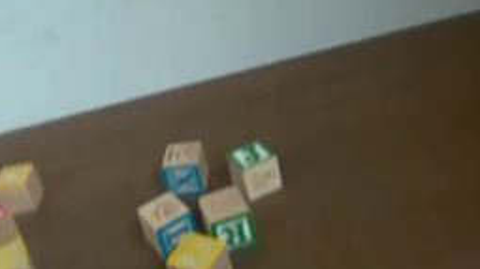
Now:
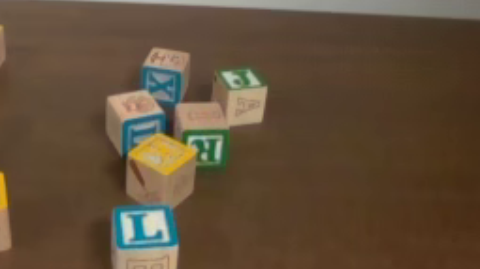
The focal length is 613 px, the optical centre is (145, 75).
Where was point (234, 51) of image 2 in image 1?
[243, 120]
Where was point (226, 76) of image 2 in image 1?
[237, 155]
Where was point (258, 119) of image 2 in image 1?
[278, 185]
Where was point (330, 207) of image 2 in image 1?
[361, 256]
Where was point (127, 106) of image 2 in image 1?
[156, 214]
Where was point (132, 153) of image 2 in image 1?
[170, 260]
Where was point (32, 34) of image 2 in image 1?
[60, 159]
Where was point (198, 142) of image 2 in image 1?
[226, 229]
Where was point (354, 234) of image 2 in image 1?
out of view
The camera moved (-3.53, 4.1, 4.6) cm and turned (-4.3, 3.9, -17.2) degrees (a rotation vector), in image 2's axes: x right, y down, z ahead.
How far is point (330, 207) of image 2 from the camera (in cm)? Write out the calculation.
Same point in image 1: (361, 256)
Lens distortion: small
Corrected for the turn = (361, 256) rotated by (4.3, -3.9, 17.2) degrees = (258, 252)
Disparity in x = 258 − 330 = -72 px
Pixels from centre = 258 − 145 = 113 px
Depth = (focal length × move right − pixels from centre × move ahead) / disparity = (613 × (-3.53) − 113 × 4.6) / (-72) = (-2163.89 − 519.8) / (-72) = -2683.69 / (-72) = 37.3 cm
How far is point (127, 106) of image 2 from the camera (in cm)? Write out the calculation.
Same point in image 1: (156, 214)
Lens distortion: small
Corrected for the turn = (156, 214) rotated by (4.3, -3.9, 17.2) degrees = (81, 158)
Disparity in y = 158 − 106 = 52 px
Pixels from centre = 158 − 75 = 83 px
Depth = (focal length × move down − pixels from centre × move ahead) / disparity = (613 × 4.1 − 83 × 4.6) / 52 = (2513.3 − 381.8) / 52 = 2131.5 / 52 = 41.0 cm
